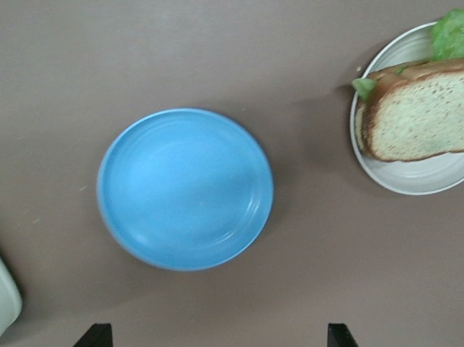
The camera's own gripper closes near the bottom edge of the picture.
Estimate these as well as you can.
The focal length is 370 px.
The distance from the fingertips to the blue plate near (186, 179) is 29.1 centimetres.
